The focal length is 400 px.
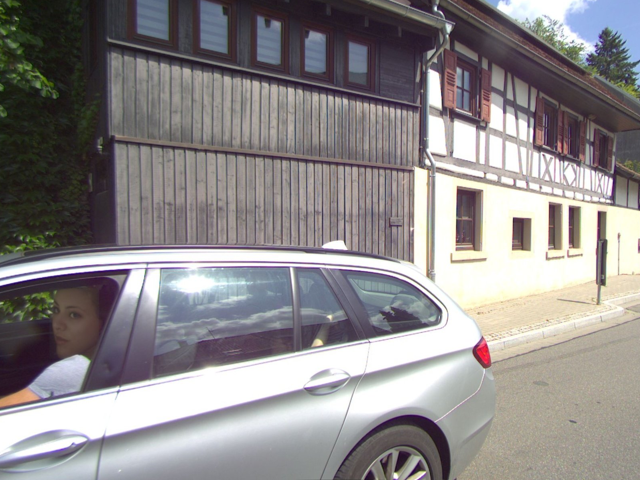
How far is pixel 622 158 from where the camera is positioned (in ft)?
65.9

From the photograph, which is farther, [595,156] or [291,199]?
[595,156]

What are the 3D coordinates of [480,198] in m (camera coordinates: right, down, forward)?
(3.33, -0.83, 7.96)

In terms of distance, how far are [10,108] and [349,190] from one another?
4823 mm

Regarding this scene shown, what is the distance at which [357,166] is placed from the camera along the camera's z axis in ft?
20.3

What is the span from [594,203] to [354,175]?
35.7 feet

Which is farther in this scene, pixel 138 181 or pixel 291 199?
pixel 291 199

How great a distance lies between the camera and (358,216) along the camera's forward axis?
619 cm

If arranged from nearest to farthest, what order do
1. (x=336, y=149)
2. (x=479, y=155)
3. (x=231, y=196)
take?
(x=231, y=196), (x=336, y=149), (x=479, y=155)

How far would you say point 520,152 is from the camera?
30.7ft

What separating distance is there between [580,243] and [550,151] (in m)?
3.18

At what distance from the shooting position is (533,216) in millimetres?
9353

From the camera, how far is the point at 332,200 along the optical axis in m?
5.95

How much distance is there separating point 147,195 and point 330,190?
2486 millimetres

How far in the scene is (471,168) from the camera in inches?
316

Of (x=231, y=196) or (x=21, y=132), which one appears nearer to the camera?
(x=231, y=196)

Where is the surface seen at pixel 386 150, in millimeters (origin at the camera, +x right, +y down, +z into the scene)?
(1097, -1413, 6454)

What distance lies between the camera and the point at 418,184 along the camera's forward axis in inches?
265

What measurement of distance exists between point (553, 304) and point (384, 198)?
14.8 feet

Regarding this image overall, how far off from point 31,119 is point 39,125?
13cm

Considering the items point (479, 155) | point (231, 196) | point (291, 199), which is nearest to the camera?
point (231, 196)

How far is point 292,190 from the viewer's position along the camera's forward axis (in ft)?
18.6

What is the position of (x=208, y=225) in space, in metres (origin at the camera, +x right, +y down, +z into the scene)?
(-1.41, -0.18, 5.12)
